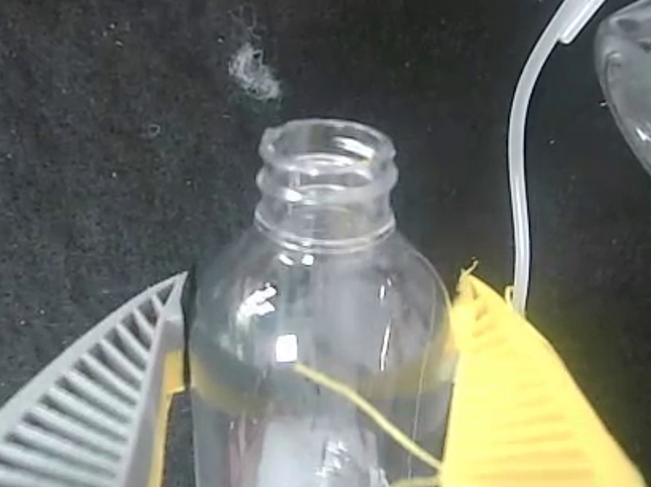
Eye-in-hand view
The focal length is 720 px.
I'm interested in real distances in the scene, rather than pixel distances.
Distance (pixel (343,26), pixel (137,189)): 69 mm
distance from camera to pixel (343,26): 174 mm
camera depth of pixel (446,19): 172 mm
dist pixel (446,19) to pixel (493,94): 21 mm
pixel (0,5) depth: 183 mm
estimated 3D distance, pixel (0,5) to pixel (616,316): 183 mm
